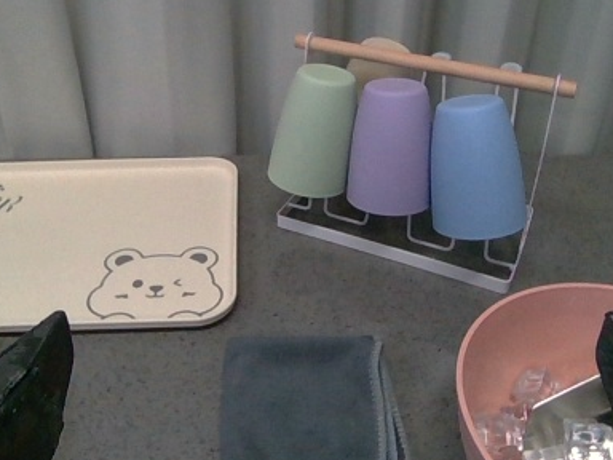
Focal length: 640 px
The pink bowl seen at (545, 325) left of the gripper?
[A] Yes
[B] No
B
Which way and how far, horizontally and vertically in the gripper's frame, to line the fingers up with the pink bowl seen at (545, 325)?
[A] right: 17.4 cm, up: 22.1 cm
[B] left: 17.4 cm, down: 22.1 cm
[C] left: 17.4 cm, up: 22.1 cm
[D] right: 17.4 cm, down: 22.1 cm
D
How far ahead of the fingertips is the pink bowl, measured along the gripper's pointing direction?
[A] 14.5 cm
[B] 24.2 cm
B
